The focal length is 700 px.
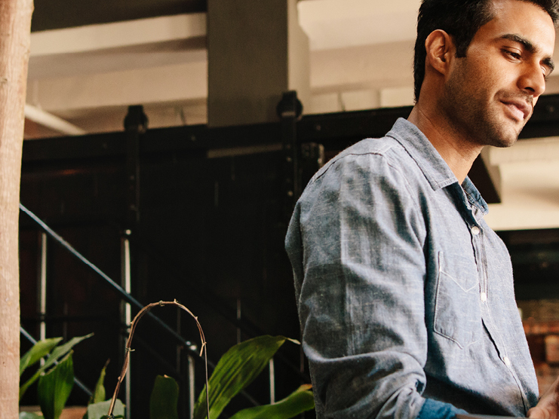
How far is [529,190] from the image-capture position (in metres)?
7.70

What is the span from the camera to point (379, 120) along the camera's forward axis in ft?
11.6

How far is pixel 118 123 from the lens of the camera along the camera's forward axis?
646 centimetres

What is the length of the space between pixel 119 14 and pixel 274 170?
1.67 m

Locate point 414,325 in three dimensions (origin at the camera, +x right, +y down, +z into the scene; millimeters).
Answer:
(130, 112, 662)

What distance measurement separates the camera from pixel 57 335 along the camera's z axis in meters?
4.33

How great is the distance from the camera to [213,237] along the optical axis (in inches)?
152

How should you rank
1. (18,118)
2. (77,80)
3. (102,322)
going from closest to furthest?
(18,118)
(102,322)
(77,80)

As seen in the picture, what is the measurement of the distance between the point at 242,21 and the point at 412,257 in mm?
3391

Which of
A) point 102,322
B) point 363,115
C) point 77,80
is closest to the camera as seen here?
point 363,115

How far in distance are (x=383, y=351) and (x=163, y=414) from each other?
84 centimetres

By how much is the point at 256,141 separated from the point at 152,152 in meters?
0.66

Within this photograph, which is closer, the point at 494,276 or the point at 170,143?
the point at 494,276

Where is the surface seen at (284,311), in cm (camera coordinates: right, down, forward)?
(3, 51, 356)

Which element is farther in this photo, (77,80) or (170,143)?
(77,80)

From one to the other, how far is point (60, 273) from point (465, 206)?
3817 mm

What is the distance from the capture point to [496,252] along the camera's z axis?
0.99 meters

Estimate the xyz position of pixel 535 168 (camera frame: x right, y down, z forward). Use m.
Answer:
(2.59, -0.42, 6.74)

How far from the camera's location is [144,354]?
12.7 ft

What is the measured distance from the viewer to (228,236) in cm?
381

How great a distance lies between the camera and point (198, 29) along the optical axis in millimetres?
4277

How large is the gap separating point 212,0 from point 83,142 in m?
1.11
